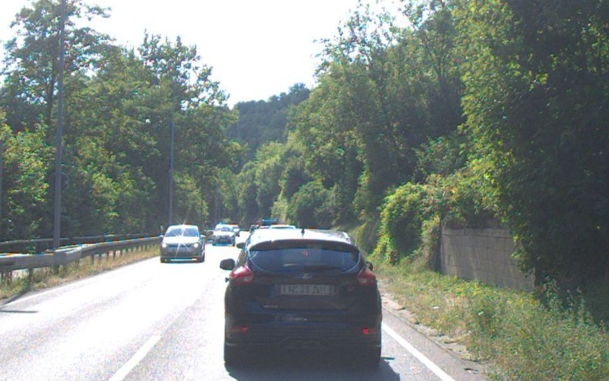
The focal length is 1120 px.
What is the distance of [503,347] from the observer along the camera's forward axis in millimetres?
13051

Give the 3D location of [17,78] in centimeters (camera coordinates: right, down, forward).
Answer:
(-1370, -509, 5369)

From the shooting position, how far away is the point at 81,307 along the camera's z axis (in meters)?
20.3

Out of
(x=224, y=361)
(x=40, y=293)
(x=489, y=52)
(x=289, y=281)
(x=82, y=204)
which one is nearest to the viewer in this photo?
(x=289, y=281)

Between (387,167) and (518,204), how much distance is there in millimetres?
34621

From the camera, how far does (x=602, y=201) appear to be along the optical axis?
16970mm

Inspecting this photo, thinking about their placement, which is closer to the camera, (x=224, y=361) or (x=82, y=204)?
(x=224, y=361)

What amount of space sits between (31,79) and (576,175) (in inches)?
1777

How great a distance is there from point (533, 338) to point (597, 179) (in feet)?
20.6

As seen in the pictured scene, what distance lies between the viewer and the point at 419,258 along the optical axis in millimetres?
35048

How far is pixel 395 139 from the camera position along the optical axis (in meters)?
56.7

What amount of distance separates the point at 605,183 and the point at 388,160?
37.5 metres

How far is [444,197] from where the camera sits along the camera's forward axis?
30.6 metres

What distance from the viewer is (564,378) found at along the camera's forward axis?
10.7 metres

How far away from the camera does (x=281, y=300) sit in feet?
39.0

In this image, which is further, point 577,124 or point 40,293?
point 40,293

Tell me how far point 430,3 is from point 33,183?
2567cm

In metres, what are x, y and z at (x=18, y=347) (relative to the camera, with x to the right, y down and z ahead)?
(-3.53, 1.85, 13.78)

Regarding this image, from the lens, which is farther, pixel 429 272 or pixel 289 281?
pixel 429 272

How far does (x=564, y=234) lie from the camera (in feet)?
58.7

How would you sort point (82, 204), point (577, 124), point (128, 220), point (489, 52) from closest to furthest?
point (577, 124) → point (489, 52) → point (82, 204) → point (128, 220)

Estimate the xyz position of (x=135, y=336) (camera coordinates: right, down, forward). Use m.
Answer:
(-2.32, 1.91, 15.38)

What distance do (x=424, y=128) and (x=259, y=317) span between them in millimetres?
44179
